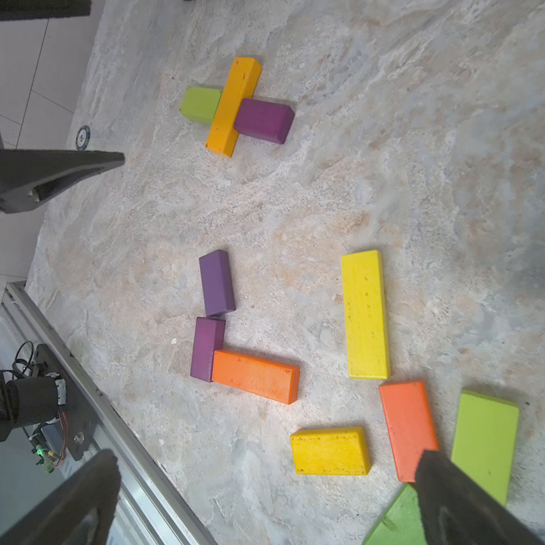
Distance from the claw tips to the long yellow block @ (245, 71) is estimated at 13.7 inches.
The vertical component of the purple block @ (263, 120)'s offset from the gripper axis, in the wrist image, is 3.6 inches up.
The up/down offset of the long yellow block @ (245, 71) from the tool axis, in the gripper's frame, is 5.3 inches up.
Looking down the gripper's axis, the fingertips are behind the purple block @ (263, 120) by 10.9 inches.
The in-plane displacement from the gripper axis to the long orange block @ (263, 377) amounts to 0.2 inches to the left and 4.1 inches down.
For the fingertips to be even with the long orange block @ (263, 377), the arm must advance 6.0 inches.
